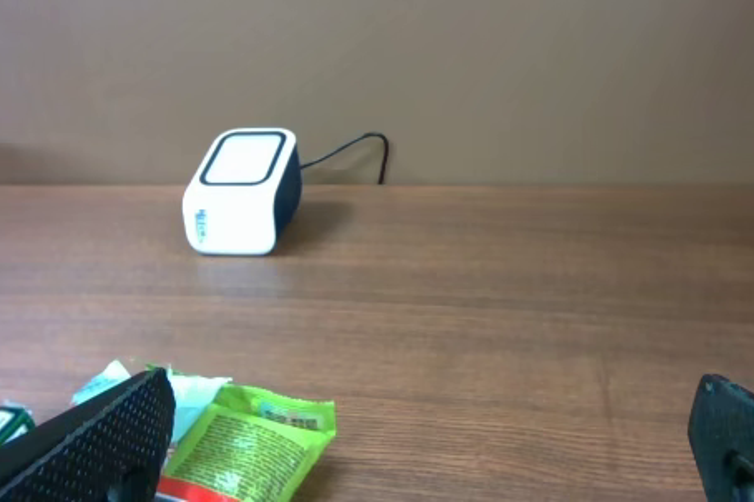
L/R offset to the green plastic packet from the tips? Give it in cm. Looks like 8.8 centimeters to the left.
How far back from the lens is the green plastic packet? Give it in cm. It's about 26.8 centimeters away.
